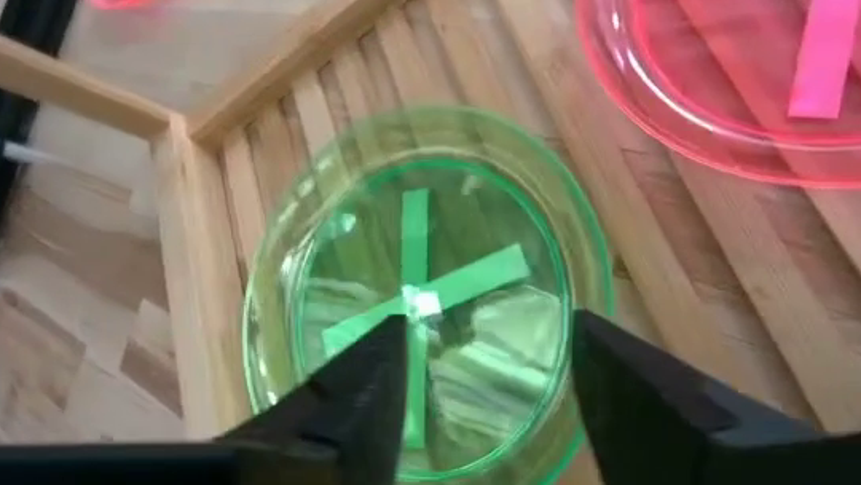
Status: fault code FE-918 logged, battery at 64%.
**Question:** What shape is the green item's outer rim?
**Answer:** Round, like a circle

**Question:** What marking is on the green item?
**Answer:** It has two strips of green tape crossed in an X shape.

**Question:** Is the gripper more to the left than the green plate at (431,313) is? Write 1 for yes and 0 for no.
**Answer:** 0

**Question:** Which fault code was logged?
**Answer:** The logged fault code is FE-918.

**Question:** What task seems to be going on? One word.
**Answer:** Grasping

